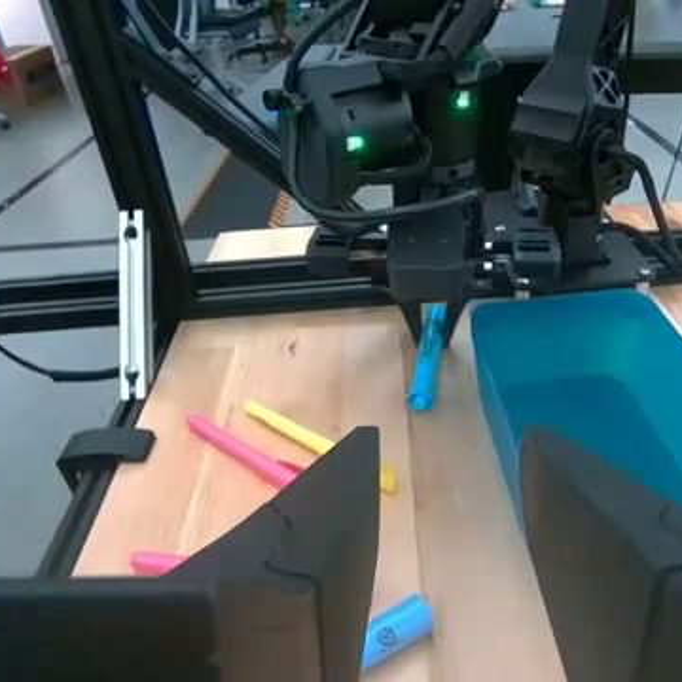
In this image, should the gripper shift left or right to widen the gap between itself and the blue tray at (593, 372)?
Left.
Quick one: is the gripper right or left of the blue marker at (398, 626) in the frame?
Right.
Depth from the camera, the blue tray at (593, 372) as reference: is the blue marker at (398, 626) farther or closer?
Closer.
